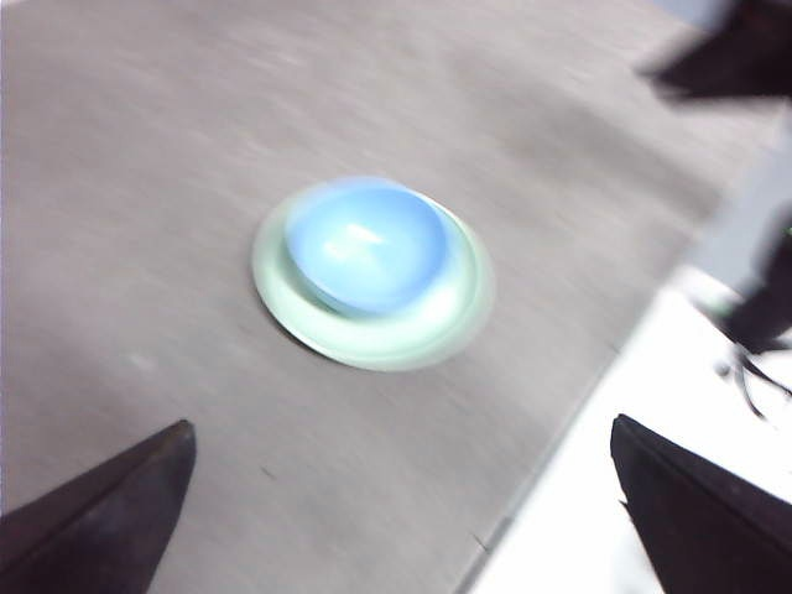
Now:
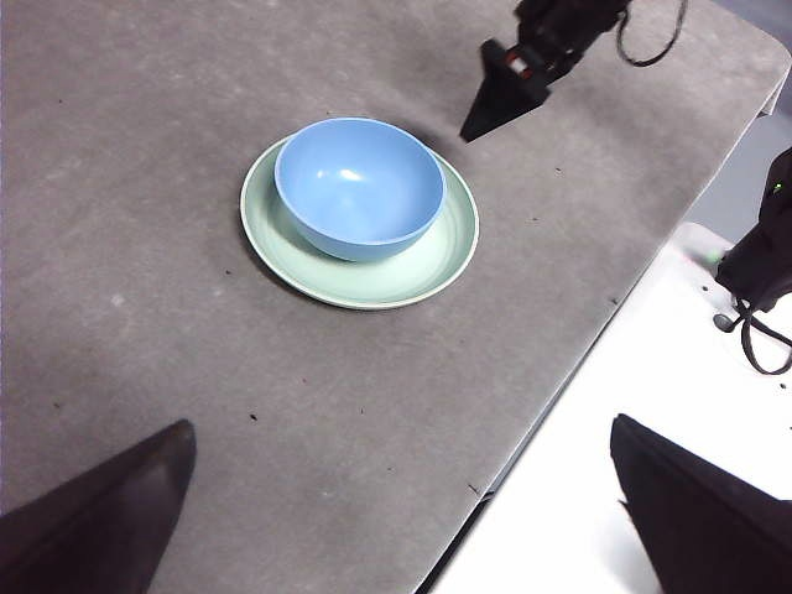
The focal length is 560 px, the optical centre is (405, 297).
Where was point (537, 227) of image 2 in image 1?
[541, 276]
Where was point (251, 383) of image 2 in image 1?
[266, 439]
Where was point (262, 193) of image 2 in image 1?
[276, 255]
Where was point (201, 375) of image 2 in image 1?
[218, 433]
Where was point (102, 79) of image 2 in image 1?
[124, 141]
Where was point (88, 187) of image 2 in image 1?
[112, 248]
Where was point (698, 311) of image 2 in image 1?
[699, 359]
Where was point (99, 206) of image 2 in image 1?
[123, 266]
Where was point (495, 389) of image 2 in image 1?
[500, 441]
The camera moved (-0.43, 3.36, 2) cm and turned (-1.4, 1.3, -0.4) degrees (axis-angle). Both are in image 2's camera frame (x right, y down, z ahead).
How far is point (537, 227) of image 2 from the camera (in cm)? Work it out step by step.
In image 1: (541, 276)
Lens distortion: small
Without the rotation = (541, 276) rotated by (1.4, -1.3, 0.4) degrees = (528, 263)
Disparity in y = 263 - 227 = 36 px
Pixels from centre = 263 - 297 = -34 px
Depth = (focal length * move down - pixels from centre * move ahead) / disparity = (560 * 3.36 - (-34) * 2) / 36 = (1881.6 - (-68)) / 36 = 1949.6 / 36 = 54.2 cm
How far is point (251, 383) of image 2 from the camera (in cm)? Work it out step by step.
In image 1: (266, 439)
Lens distortion: small
Without the rotation = (266, 439) rotated by (1.4, -1.3, 0.4) degrees = (252, 424)
Disparity in y = 424 - 383 = 41 px
Pixels from centre = 424 - 297 = 127 px
Depth = (focal length * move down - pixels from centre * move ahead) / disparity = (560 * 3.36 - 127 * 2) / 41 = (1881.6 - 254) / 41 = 1627.6 / 41 = 39.7 cm
